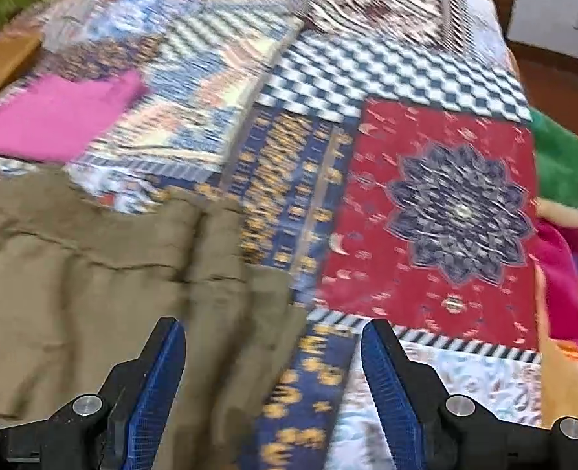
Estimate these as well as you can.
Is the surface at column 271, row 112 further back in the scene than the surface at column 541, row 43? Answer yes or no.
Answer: no
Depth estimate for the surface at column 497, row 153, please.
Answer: 29.9 cm
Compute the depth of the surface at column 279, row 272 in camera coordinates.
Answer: 24.1 cm
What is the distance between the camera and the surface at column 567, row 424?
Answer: 6.3 cm
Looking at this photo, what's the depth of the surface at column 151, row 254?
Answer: 22.5 cm
